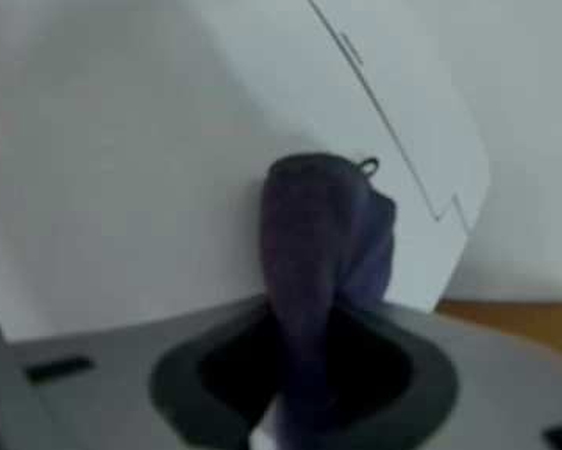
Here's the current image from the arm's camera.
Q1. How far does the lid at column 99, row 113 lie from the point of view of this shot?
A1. 9.0 cm

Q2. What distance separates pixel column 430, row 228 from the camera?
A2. 17.8 cm

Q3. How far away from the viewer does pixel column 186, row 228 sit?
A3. 10.8 cm

